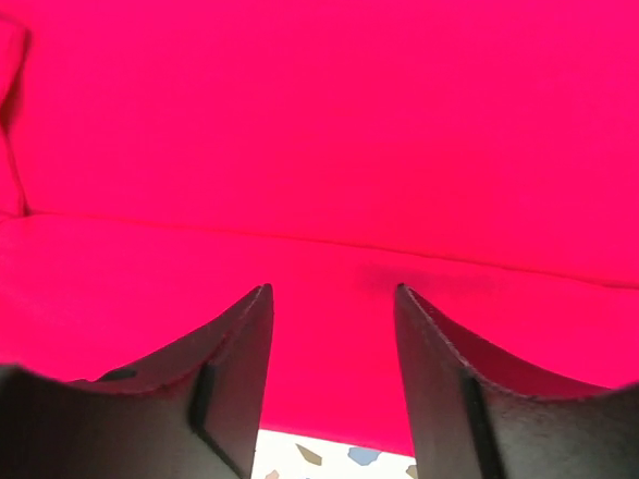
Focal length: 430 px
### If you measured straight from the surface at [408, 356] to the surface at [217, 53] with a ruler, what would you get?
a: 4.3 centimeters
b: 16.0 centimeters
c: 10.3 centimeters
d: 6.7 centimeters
b

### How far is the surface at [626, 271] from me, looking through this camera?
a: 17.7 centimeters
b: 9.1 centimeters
a

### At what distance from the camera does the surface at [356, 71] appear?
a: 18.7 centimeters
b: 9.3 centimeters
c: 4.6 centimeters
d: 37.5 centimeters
a

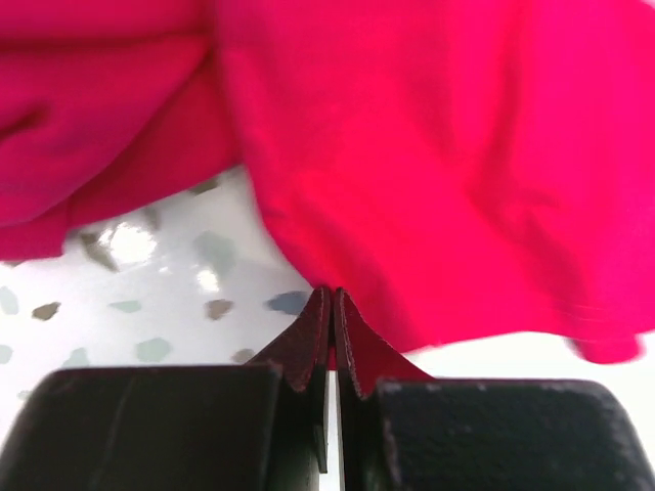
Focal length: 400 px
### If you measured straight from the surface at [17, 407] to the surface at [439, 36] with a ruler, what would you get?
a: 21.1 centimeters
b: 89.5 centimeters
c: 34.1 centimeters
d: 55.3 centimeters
a

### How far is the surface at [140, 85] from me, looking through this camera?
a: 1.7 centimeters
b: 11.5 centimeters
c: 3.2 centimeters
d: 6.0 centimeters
b

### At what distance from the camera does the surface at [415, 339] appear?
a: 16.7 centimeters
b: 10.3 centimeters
a

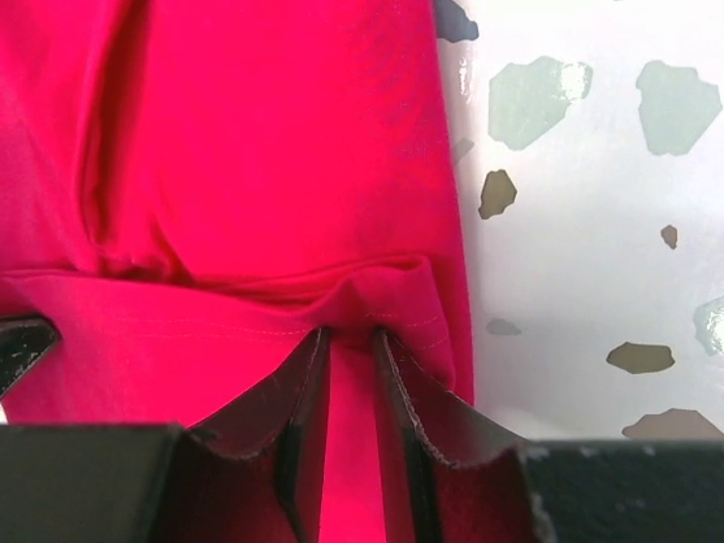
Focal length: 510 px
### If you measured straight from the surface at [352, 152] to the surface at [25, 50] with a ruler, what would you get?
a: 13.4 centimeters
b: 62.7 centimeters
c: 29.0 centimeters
a

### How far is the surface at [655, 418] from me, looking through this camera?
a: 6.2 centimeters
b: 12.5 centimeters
b

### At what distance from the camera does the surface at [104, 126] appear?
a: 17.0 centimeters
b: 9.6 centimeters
a

